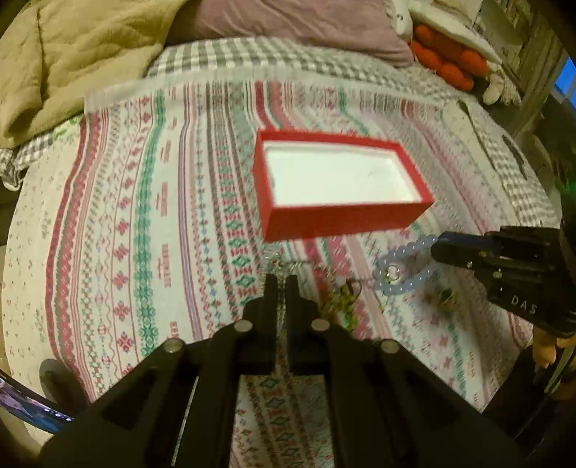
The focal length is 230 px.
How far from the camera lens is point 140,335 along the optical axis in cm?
14.5

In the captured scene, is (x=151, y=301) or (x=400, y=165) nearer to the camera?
(x=151, y=301)

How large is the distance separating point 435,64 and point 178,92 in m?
0.974

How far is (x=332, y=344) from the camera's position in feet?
0.228

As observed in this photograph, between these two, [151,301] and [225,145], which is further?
[225,145]

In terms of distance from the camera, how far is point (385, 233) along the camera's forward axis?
24.1 centimetres

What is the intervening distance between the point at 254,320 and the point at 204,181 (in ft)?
0.587

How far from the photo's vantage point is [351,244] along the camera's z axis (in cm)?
22.6

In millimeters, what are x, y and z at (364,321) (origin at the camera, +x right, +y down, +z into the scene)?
(72, 83, 192)

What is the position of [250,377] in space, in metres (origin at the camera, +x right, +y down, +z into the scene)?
(-0.028, 0.113, 0.151)

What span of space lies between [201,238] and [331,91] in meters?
0.327

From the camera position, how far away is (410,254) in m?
0.173

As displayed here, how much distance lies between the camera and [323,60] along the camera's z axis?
36.2 centimetres

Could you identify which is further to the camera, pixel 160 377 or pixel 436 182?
pixel 436 182

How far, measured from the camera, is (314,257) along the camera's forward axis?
0.695 feet

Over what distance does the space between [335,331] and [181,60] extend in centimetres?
45.3

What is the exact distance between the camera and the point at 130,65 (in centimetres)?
24.0

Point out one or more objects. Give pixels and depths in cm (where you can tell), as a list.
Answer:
- open red box [336, 218]: 19.2 cm
- thin silver chain [277, 262]
- bracelet [403, 270]
- tan blanket [70, 61]
